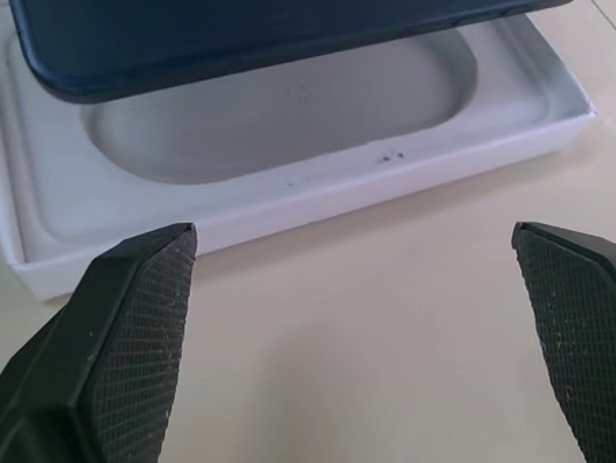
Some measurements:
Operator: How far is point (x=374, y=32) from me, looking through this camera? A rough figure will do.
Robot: 13 cm, roughly.
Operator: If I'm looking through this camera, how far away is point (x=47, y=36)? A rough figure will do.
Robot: 12 cm, roughly.
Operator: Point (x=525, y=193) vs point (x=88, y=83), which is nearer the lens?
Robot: Point (x=88, y=83) is in front.
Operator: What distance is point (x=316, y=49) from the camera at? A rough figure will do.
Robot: I'd say 13 cm.
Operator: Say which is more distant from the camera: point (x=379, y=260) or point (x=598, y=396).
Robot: Point (x=379, y=260) lies farther out.
